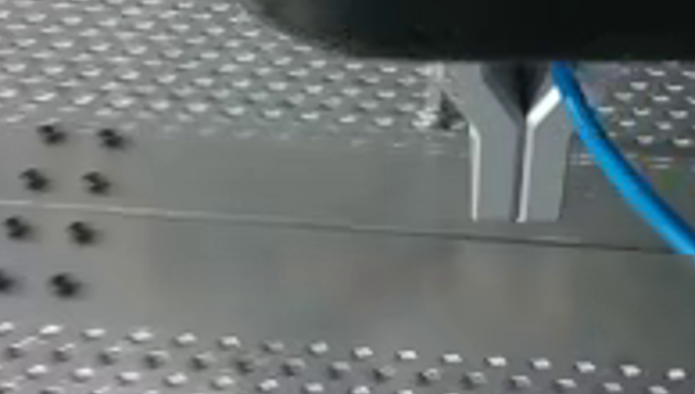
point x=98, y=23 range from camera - 627 mm
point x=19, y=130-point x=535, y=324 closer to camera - point x=535, y=324
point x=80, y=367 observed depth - 491 mm
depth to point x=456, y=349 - 491 mm
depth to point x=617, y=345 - 490 mm
